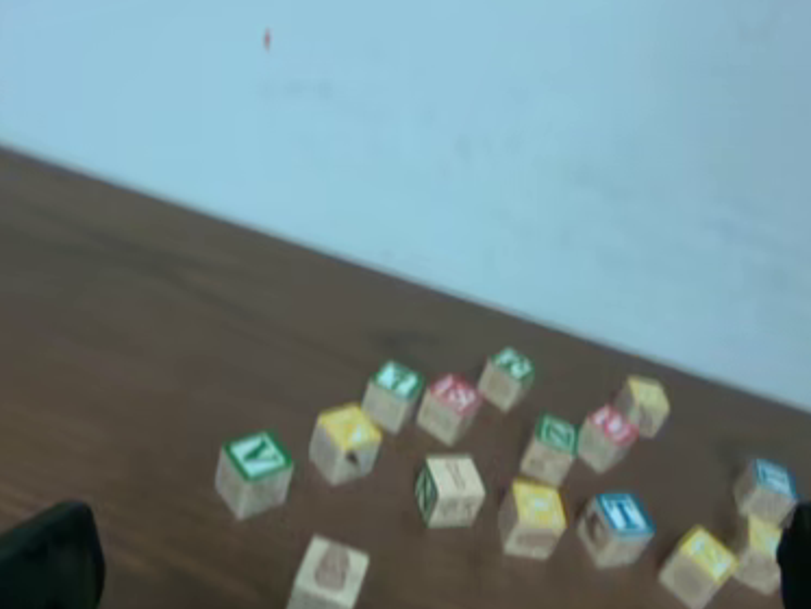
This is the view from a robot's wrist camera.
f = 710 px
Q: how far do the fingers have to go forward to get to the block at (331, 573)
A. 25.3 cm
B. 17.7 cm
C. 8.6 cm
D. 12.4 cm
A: B. 17.7 cm
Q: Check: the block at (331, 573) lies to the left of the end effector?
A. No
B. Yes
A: B. Yes
